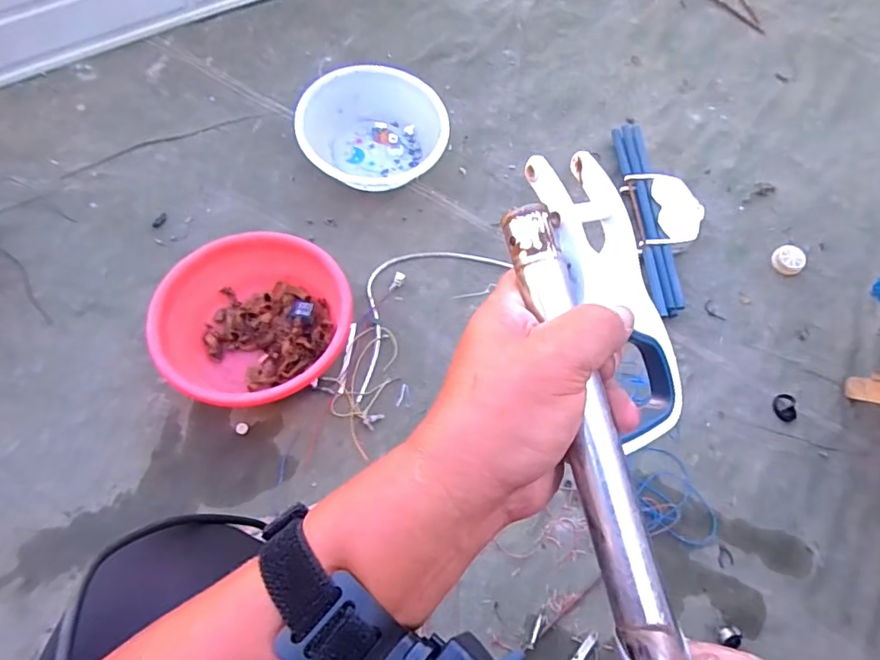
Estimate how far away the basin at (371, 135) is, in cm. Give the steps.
Edge pixels: (293, 128), (449, 128)
Actual size ≈ 27.5 cm
Size in pixels = 449 − 293 = 156 px
Focal length ≈ 550 px
Distance = focal length × actual size / size in pixels = 550 × 27.5 / 156 = 97.0 cm
